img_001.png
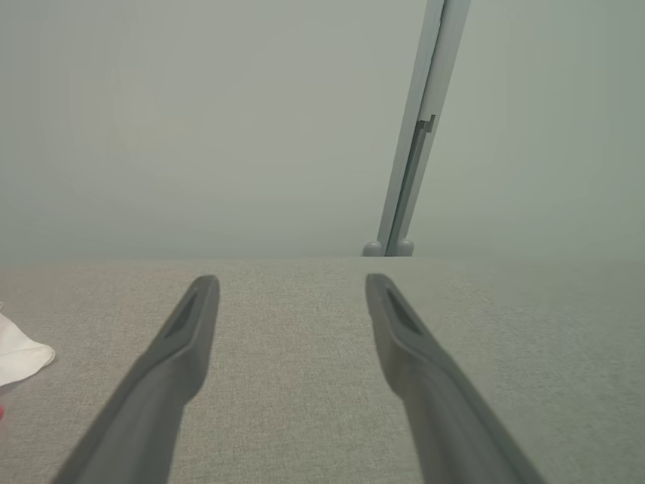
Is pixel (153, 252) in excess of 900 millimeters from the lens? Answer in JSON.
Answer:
{"estimate": false}
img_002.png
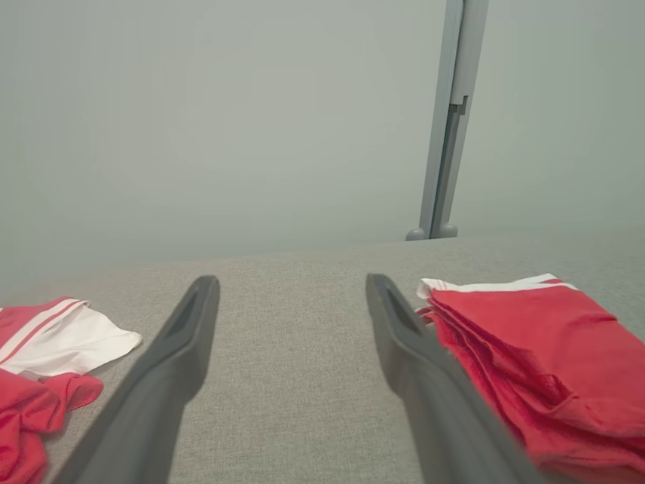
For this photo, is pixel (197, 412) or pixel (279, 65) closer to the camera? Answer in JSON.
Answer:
{"estimate": "pixel (197, 412)"}
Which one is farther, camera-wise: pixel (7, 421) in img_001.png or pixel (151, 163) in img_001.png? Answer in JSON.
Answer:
{"estimate": "pixel (151, 163) in img_001.png"}
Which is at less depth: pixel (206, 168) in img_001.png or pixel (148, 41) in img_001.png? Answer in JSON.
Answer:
{"estimate": "pixel (148, 41) in img_001.png"}
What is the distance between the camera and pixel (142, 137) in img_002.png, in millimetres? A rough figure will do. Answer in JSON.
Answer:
{"estimate_mm": 632}
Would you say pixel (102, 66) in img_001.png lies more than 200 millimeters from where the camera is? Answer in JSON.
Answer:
{"estimate": true}
